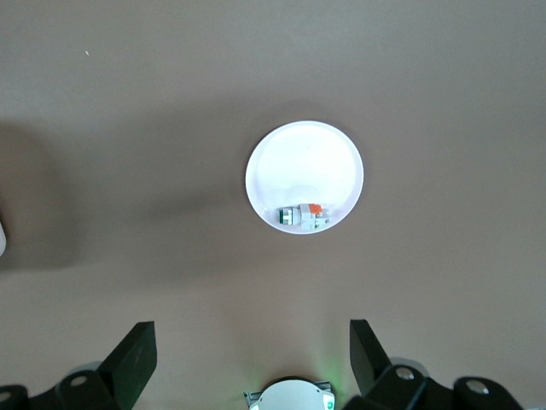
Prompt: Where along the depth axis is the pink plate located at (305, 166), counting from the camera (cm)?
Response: Close to 52.7cm.

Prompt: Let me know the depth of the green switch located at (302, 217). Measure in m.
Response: That's 0.525m.

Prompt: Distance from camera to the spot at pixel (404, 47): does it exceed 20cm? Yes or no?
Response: Yes

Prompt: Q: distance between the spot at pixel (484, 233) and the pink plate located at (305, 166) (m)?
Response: Around 0.355m, point to point.

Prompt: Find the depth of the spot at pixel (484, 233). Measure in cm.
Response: Roughly 59.4cm.

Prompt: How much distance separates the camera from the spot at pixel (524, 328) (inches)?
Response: Approximately 27.1in.

